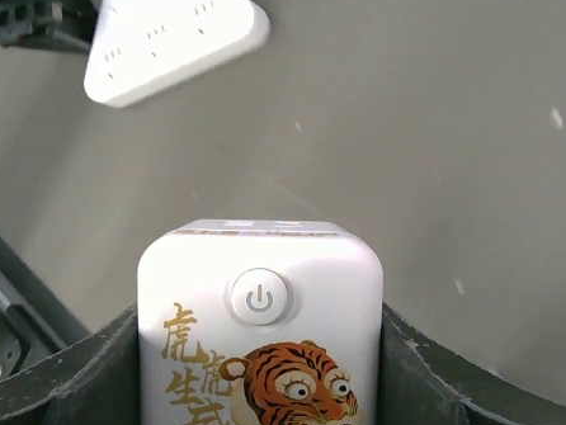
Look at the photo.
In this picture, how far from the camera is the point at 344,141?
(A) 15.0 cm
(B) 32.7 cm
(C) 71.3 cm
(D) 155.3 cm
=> (B) 32.7 cm
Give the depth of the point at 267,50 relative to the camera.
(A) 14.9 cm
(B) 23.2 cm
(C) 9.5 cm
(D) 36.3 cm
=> (D) 36.3 cm
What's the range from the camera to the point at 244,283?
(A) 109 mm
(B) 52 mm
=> (A) 109 mm
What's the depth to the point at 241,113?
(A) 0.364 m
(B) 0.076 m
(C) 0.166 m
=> (A) 0.364 m
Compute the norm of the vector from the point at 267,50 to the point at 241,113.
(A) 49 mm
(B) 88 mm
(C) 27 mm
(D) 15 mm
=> (A) 49 mm
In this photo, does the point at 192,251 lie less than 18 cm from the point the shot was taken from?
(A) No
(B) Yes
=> (B) Yes
